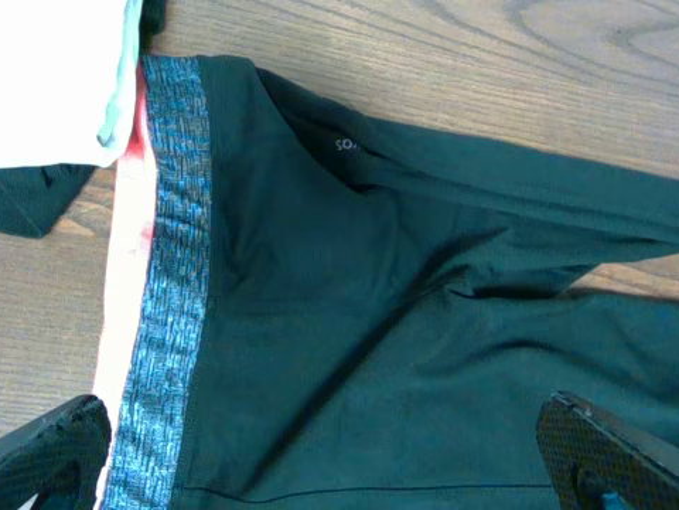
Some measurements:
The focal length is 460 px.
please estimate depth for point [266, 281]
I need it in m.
0.295 m
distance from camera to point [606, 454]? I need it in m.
0.075 m
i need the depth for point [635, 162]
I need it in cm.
39.1 cm
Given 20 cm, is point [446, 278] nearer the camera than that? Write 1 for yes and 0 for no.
0
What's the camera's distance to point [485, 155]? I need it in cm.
35.8 cm
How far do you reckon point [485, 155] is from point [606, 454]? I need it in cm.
31.1 cm
